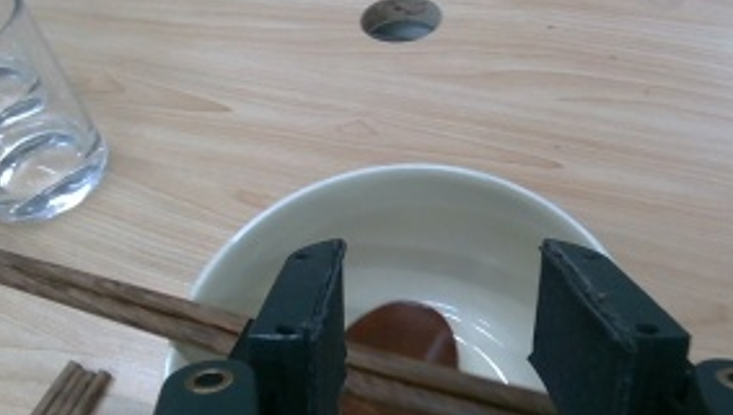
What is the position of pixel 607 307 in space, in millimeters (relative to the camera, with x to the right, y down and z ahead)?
(34, 14, 76)

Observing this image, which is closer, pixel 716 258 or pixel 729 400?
pixel 729 400

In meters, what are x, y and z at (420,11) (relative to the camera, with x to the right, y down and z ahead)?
(0.034, -0.120, 0.355)

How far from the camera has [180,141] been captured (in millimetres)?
303

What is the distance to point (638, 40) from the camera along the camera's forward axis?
0.31 metres

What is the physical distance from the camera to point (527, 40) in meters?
0.33

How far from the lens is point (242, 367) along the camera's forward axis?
0.07 m

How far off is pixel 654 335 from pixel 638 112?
241mm

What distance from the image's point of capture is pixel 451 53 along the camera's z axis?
0.32 metres

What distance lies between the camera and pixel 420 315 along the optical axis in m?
0.19

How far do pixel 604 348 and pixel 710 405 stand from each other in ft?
0.05

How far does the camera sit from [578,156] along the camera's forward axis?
0.26m

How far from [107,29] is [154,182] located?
0.15 meters

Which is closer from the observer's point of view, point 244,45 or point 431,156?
point 431,156

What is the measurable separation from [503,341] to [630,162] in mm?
126

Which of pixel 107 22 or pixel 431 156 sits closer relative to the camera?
pixel 431 156

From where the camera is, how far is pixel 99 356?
0.23 m

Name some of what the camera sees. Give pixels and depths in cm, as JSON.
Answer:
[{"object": "cream bowl", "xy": [418, 182], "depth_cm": 17.6}, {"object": "brown spoon", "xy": [405, 328], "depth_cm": 18.8}]
